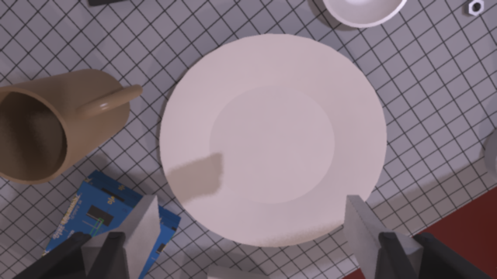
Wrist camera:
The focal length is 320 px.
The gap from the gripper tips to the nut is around 28.7 centimetres.
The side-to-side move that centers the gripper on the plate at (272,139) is 2.2 centimetres right.
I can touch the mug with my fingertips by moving 19.0 centimetres left, 0.8 centimetres up and 12.9 centimetres forward.
